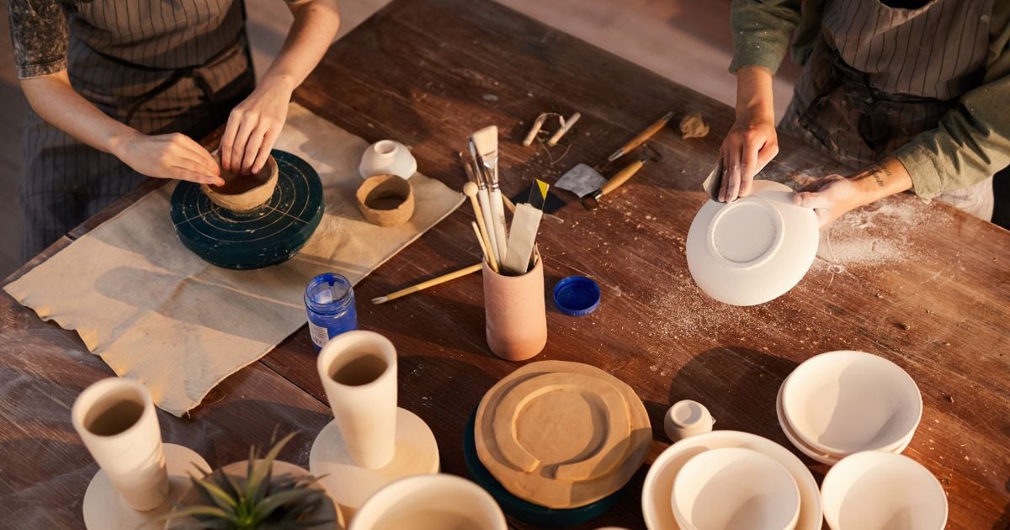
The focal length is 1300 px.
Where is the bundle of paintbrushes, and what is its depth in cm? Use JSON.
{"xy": [491, 209], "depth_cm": 171.2}
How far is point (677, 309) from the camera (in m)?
1.952
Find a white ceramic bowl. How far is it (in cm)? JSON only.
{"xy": [852, 403], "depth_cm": 179.9}
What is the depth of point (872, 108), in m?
2.254
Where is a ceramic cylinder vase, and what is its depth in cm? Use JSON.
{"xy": [362, 394], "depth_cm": 150.6}
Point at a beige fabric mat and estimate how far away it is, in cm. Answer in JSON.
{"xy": [202, 298], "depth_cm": 197.3}
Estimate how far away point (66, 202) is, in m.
2.331
